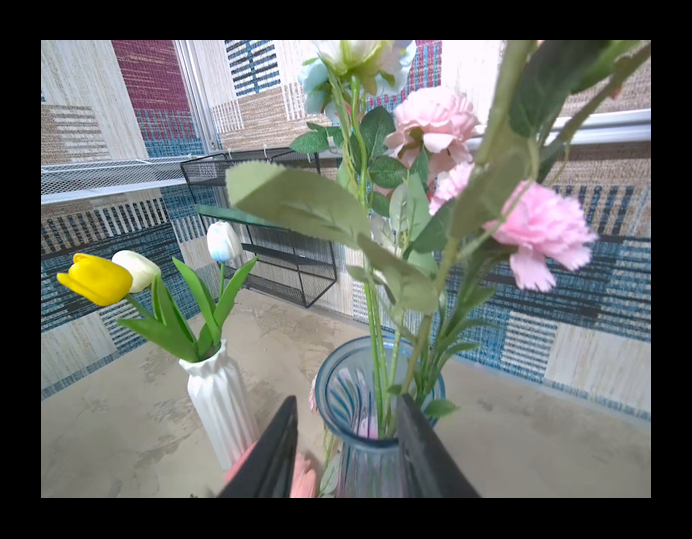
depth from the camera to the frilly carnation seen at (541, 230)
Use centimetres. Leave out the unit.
10.6

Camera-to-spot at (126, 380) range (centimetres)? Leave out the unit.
55.1

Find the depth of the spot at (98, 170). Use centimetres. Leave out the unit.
55.0

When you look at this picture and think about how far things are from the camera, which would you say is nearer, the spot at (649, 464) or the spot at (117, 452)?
spot at (649, 464)

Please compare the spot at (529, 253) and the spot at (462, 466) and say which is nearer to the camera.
spot at (529, 253)

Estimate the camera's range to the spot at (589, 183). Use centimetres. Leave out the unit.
34.4

